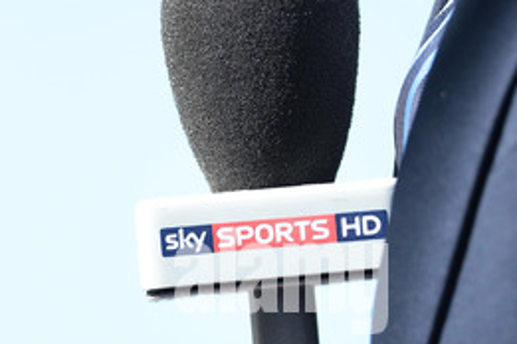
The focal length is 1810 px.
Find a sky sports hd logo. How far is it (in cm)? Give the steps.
Position in the image: (274, 234)
Endpoints: (161, 242), (387, 224)
Apparent size = √((387 - 161)² + (242 - 224)²) = 227 px
Real size ≈ 7.0 cm
Depth = focal length × real size / apparent size = 1810 × 7.0 / 227 = 55.8 cm
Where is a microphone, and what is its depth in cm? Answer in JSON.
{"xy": [264, 109], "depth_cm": 59.4}
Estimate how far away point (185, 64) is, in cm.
60.0
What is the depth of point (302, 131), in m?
0.594
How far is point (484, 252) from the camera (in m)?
0.472
